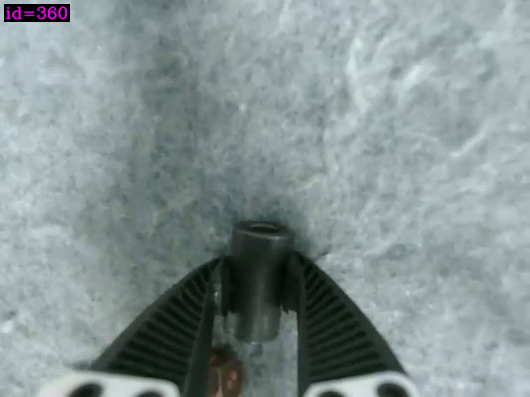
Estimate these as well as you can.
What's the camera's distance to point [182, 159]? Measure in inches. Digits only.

5.2

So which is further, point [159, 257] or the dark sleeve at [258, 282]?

point [159, 257]

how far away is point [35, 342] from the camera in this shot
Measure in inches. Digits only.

6.4

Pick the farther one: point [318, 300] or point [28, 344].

point [28, 344]

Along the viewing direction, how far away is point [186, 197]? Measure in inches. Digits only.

5.3

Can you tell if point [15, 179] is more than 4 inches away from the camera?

Yes

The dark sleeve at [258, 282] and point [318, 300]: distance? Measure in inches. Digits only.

0.8

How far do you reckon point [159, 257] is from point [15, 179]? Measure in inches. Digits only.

2.6

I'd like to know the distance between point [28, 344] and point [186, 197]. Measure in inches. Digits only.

4.1

